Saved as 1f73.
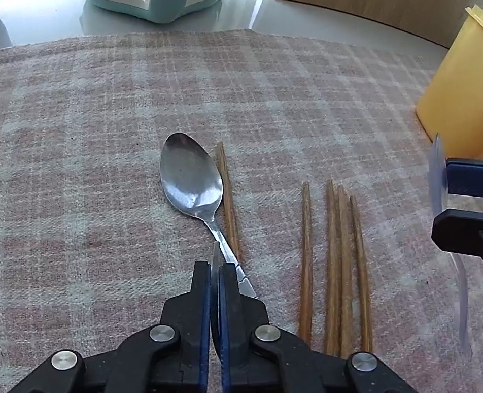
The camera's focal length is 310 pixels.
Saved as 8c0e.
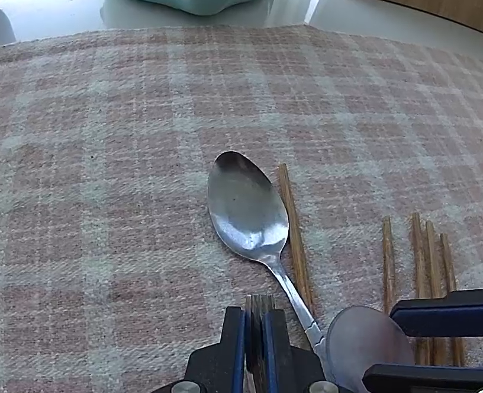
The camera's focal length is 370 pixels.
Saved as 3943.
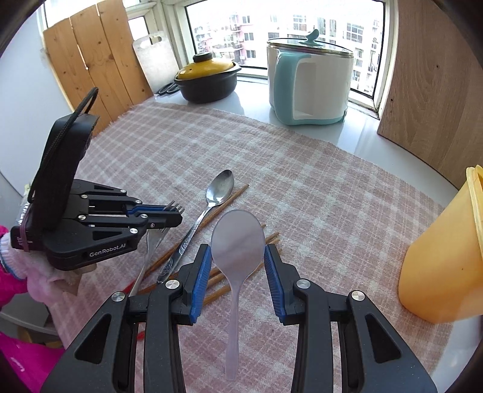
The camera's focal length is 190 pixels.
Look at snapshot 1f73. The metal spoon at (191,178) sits seventeen centimetres from the camera.
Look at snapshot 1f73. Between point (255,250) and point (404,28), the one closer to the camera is point (255,250).
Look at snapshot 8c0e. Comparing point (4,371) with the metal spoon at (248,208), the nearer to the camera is point (4,371).
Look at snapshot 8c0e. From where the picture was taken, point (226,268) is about fifteen centimetres away.
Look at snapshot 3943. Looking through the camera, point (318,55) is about nineteen centimetres away.
